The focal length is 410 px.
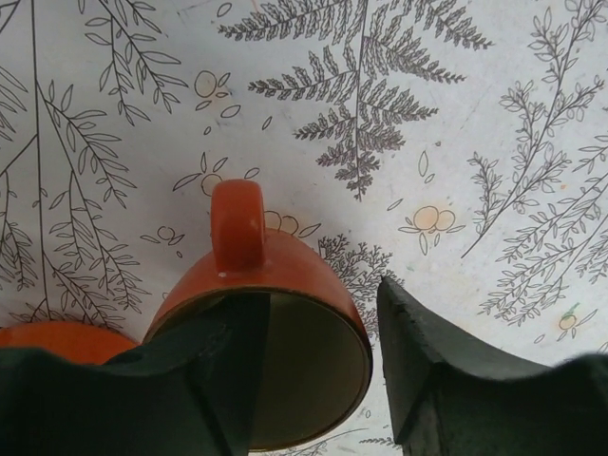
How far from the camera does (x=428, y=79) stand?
0.13 m

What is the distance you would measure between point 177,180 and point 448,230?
103 mm

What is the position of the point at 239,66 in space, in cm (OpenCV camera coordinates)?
(-2.0, -5.0, 12.8)

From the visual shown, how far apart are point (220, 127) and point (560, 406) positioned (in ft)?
0.40

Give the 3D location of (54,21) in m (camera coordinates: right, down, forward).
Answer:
(-0.071, -0.059, 0.121)

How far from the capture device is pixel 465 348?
7.9cm

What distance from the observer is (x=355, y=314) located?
0.372 feet

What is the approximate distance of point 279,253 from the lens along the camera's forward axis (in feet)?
0.38

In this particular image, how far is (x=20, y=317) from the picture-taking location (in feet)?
0.56

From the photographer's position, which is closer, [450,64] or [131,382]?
[131,382]

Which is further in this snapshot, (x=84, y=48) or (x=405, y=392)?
(x=84, y=48)

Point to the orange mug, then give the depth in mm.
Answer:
(256, 271), 104 mm

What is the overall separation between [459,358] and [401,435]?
43 mm

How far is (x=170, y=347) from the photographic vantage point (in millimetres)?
82

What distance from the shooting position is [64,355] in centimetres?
15.0

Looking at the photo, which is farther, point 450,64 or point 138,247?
point 138,247

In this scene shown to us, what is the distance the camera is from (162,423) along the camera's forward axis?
5.8 centimetres

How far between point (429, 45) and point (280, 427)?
12.7 cm
